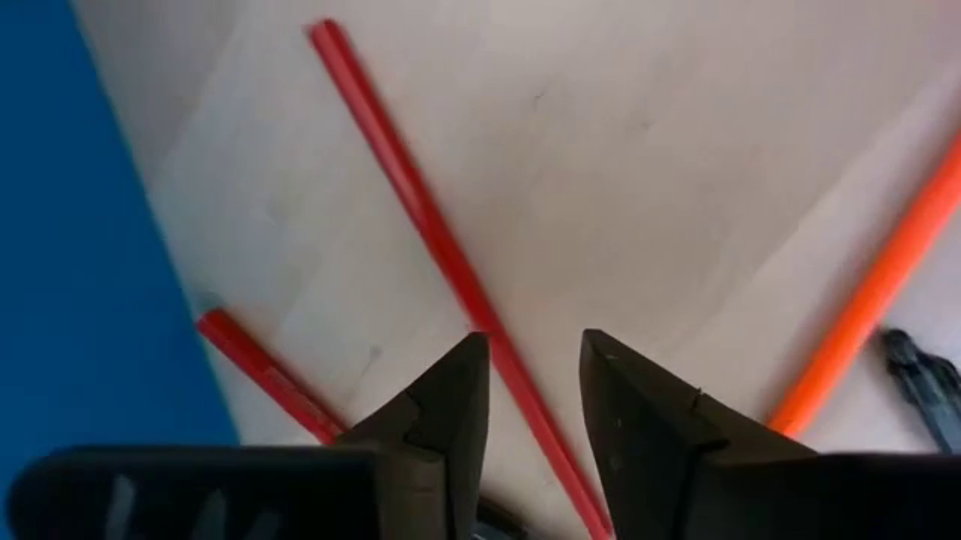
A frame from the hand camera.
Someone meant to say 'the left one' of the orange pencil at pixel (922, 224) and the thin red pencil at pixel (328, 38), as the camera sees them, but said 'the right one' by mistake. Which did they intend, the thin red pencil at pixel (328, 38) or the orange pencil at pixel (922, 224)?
the thin red pencil
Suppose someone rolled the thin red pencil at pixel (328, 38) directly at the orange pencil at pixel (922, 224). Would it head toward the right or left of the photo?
right
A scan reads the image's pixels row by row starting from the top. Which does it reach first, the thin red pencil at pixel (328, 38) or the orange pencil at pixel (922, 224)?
the thin red pencil
